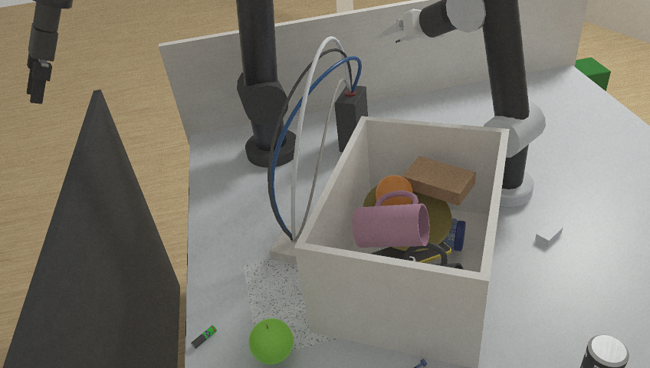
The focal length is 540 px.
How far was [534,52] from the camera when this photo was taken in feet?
5.346

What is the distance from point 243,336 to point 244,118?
750 mm

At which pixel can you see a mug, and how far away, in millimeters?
(392,223), 875 millimeters

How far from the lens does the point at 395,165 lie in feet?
3.895

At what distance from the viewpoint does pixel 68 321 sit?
98.9 cm

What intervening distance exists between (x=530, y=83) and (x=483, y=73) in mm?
139

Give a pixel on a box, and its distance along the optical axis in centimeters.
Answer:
(440, 180), 106.1 centimeters

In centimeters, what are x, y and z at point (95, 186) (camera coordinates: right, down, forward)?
(-54.0, 0.6, 127.5)

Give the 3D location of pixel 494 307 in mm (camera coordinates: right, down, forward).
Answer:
(312, 228, 1000)

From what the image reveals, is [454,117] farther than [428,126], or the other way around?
[454,117]

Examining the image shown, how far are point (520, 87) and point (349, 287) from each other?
533mm

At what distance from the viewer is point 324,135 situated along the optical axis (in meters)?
1.114

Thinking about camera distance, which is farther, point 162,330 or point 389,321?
point 162,330

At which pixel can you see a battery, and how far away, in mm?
(203, 336), 999 mm

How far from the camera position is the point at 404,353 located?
94.3 centimetres

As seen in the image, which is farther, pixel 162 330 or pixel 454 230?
pixel 162 330

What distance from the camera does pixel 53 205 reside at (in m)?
2.434

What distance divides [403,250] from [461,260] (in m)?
0.156

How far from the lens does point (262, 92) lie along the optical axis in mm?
1290

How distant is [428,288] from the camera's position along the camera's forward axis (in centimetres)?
82.1
